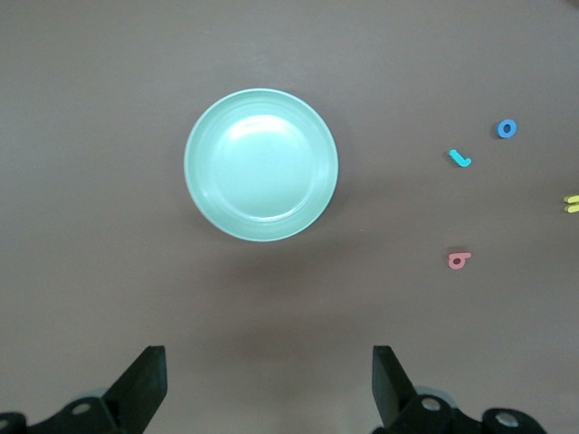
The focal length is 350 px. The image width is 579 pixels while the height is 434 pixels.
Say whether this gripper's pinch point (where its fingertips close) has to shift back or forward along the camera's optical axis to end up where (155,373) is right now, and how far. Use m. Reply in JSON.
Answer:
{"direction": "back", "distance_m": 0.025}

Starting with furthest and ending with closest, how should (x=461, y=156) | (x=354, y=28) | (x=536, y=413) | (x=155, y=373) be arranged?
(x=536, y=413), (x=461, y=156), (x=354, y=28), (x=155, y=373)

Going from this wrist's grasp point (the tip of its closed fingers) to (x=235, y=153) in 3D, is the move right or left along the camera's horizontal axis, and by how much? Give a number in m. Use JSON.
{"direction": "left", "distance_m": 0.065}

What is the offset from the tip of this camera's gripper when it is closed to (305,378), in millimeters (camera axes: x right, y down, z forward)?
(31, 191, 398)

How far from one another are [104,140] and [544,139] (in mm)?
596

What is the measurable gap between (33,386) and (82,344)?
0.384 ft

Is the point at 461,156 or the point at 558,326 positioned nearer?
the point at 461,156

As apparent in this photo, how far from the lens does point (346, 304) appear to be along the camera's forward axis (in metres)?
0.531

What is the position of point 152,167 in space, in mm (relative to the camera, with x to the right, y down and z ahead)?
(-190, -72, 475)

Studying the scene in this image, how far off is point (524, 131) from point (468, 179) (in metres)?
0.096

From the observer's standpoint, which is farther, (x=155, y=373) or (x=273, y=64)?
(x=273, y=64)

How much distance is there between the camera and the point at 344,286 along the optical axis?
0.523 meters

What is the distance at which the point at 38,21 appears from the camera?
0.427 meters

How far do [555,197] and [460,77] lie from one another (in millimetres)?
224

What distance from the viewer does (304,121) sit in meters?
0.454

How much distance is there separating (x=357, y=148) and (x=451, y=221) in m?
0.174

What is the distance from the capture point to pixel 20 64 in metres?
0.439

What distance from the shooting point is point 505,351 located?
1.832ft

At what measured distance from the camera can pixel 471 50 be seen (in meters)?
0.446

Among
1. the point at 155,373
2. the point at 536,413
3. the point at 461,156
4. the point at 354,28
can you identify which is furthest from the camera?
the point at 536,413

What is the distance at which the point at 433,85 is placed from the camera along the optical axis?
456mm

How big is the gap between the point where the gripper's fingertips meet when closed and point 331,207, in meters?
0.346

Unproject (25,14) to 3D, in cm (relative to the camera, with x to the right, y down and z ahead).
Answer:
(-32.5, -25.1, 42.6)

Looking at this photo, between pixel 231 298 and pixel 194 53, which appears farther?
pixel 231 298

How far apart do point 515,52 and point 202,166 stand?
43.2 centimetres

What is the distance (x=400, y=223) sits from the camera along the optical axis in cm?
50.1

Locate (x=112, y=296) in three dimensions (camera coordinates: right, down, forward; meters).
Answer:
(-0.268, 0.112, 0.519)
